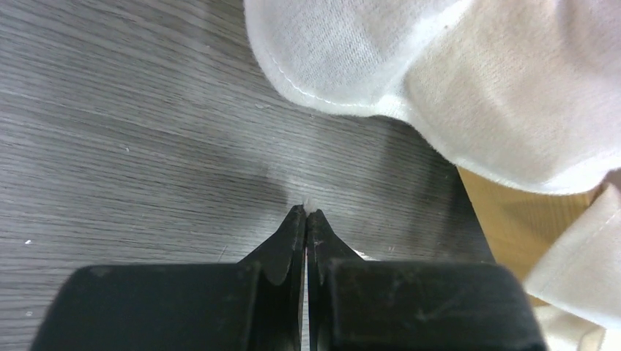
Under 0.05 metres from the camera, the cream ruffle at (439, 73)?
no
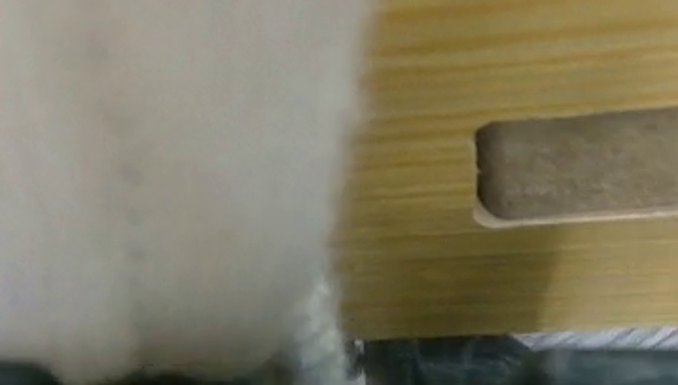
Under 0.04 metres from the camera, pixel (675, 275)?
no
